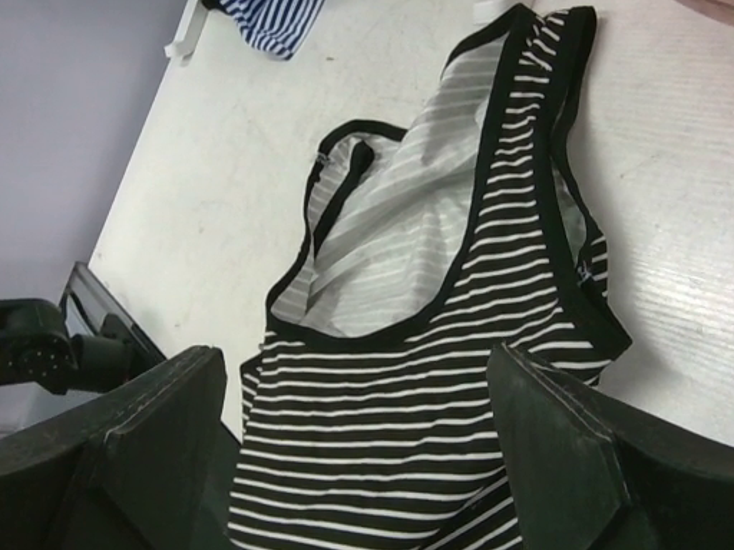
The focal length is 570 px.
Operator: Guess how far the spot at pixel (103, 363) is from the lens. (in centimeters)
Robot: 61.1 centimeters.
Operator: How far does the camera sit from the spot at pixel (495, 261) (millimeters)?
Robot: It's about 314 millimeters away.
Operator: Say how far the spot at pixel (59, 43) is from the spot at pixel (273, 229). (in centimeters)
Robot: They're about 48.5 centimeters apart.
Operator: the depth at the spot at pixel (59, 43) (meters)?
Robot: The depth is 0.755 meters.
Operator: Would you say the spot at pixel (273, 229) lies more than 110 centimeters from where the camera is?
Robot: no
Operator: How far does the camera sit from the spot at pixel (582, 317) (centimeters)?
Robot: Depth: 25.4 centimeters.
